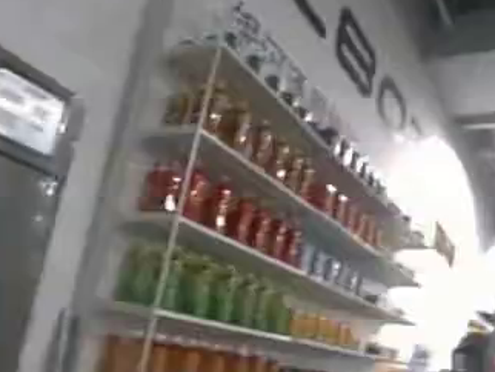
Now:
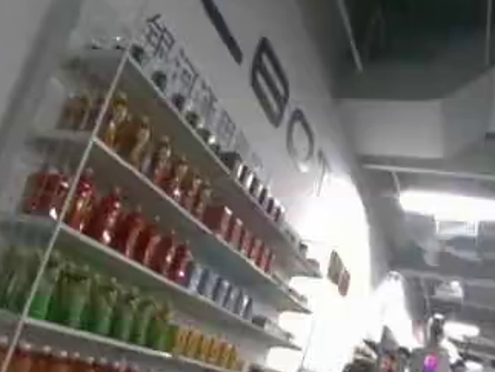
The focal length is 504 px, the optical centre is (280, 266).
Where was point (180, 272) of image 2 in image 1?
[292, 255]
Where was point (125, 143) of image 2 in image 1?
[227, 132]
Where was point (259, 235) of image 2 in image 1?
[363, 211]
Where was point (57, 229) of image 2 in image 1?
[177, 223]
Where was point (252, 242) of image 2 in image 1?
[358, 217]
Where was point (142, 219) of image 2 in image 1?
[251, 204]
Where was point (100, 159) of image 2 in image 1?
[208, 149]
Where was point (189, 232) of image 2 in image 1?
[297, 214]
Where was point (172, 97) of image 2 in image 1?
[267, 80]
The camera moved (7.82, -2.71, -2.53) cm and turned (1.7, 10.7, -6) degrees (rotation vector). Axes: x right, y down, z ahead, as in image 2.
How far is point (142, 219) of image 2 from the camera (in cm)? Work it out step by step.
Match in image 1: (251, 204)
Lens distortion: small
With the camera's turn undone = (251, 204) rotated by (-1.7, -10.7, 6) degrees = (161, 210)
Disparity in x = 161 - 142 = 19 px
Pixels from centre = 161 - 280 = -119 px
Depth = (focal length · move right - pixels from centre · move ahead) / disparity = (504 · 7.82 - (-119) · (-2.53)) / 19 = (3941.28 - 301.07) / 19 = 3640.21 / 19 = 191.6 cm
